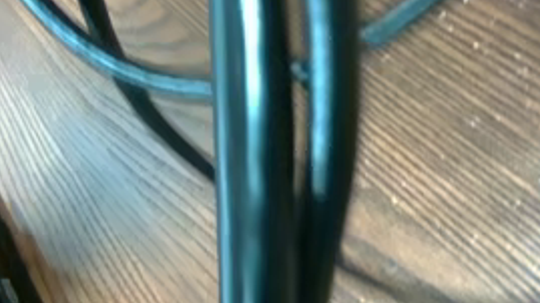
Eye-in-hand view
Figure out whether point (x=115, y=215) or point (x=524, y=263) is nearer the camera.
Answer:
point (x=524, y=263)
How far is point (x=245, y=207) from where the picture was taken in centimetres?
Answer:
~6 cm
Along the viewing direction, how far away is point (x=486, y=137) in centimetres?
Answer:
~23 cm
